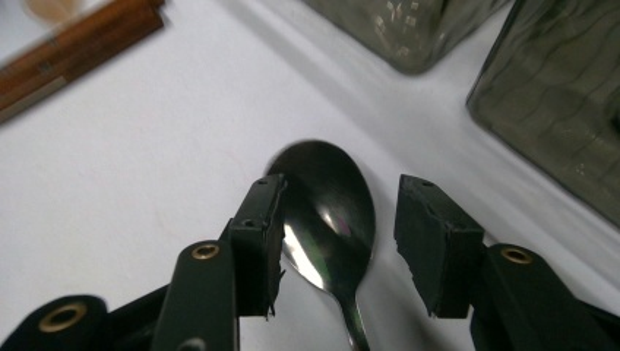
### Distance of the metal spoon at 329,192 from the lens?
9 centimetres

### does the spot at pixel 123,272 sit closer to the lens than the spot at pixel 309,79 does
yes

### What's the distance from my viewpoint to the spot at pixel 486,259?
6 centimetres

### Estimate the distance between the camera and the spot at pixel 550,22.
8 centimetres

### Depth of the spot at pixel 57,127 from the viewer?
15 centimetres

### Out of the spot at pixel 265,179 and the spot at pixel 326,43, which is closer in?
the spot at pixel 265,179

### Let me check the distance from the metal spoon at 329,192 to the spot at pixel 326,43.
8 centimetres

